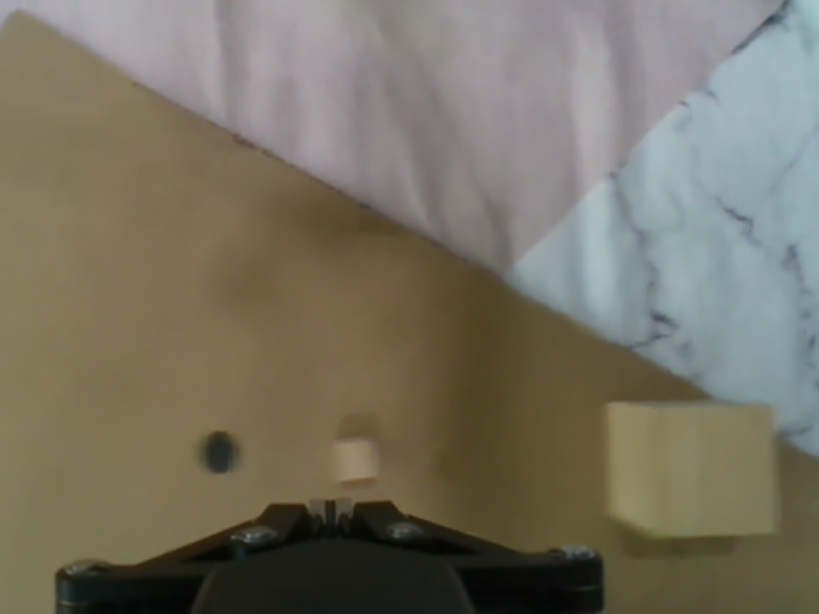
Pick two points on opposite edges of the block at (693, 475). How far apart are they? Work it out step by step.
Physical span ≈ 6.2 cm
Edge pixels: (693, 403), (693, 536)
Span in the image = 536 - 403 = 133 px
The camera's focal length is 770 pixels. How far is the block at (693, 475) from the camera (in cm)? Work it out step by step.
Depth = focal length · physical span / span in the image = 770 · 6.2 / 133 = 35.9 cm
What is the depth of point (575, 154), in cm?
44.4
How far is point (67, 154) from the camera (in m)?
0.429
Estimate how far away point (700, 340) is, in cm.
43.8
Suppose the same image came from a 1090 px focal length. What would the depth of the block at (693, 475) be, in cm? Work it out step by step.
Depth = focal length · physical span / span in the image = 1090 · 6.2 / 133 = 50.8 cm
